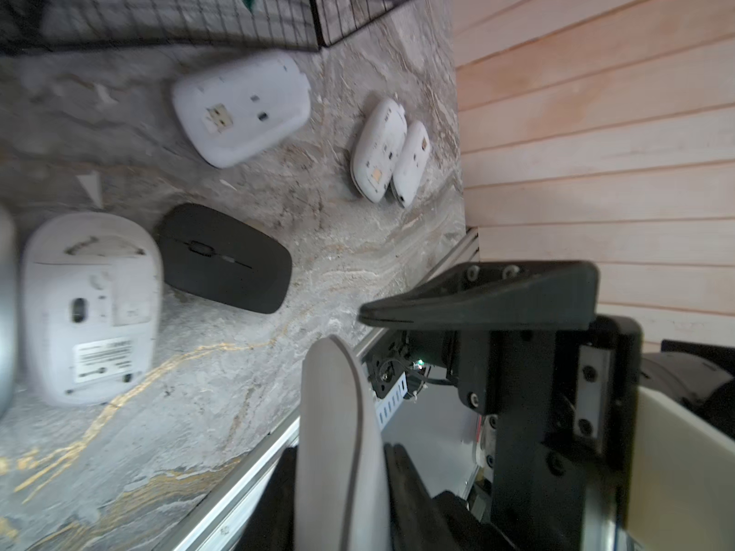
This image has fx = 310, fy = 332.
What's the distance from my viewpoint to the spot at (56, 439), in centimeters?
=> 15.7
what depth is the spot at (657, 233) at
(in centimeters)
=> 51.5
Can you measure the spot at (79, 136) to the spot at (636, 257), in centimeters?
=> 71.0
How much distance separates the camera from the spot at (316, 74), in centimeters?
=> 29.0
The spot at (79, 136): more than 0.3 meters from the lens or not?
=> no
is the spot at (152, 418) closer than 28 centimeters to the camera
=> yes
